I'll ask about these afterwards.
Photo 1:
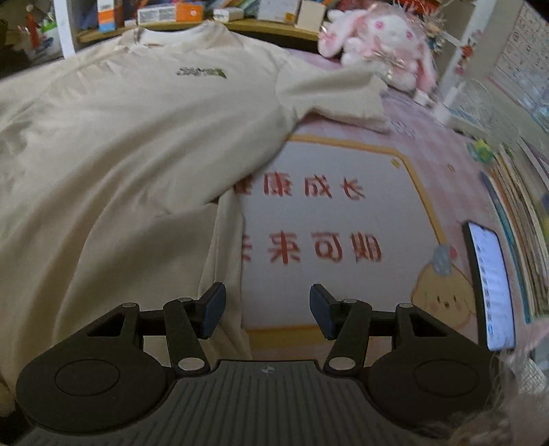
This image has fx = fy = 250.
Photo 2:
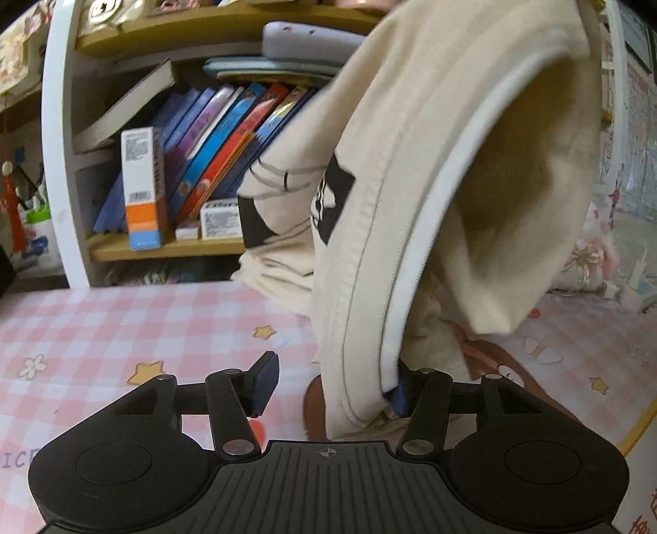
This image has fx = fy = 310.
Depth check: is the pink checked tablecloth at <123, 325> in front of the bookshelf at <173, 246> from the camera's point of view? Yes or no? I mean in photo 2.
yes

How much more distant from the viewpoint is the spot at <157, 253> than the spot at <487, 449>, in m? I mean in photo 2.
0.261

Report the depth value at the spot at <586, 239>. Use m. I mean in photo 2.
0.321

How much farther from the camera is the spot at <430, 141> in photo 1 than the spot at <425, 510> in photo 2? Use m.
0.285

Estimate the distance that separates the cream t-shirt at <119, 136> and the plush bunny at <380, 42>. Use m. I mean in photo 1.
0.450

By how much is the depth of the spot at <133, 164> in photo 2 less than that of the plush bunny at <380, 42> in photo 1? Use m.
0.074

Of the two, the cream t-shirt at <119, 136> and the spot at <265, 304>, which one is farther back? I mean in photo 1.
cream t-shirt at <119, 136>

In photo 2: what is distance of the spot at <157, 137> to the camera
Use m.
0.277

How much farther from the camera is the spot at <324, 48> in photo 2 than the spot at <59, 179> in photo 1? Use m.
0.064

